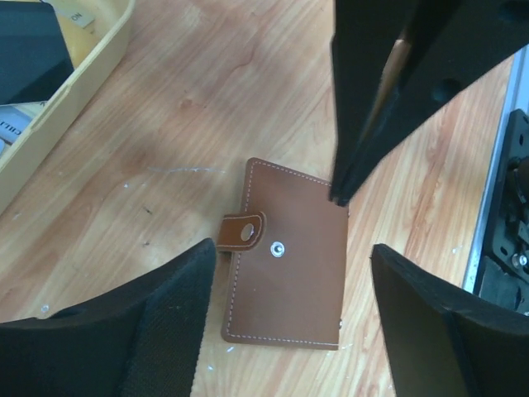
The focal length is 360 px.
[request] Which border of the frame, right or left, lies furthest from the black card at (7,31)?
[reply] right
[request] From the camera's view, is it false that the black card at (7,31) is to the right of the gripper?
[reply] yes
